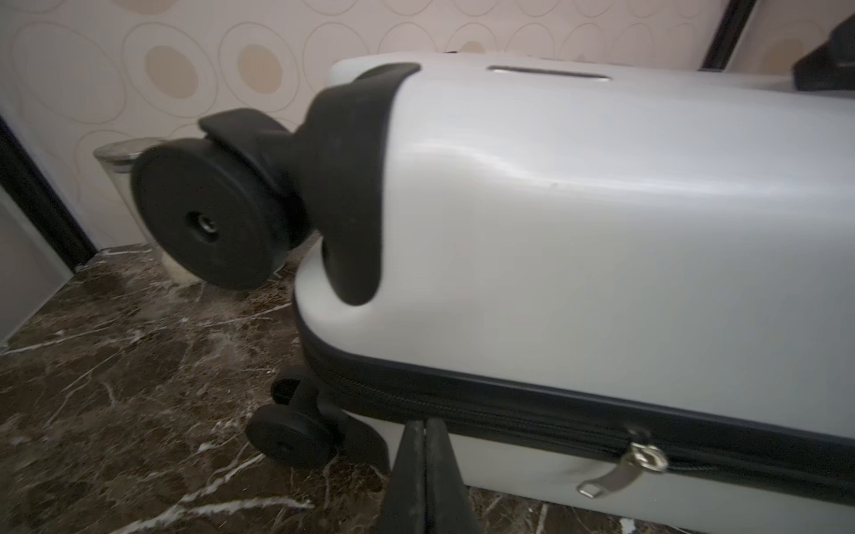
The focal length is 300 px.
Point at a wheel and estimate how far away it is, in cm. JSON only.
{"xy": [292, 438], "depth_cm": 19.2}
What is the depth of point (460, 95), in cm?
9.3
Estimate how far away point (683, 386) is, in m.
0.103
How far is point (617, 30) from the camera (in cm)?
55.6
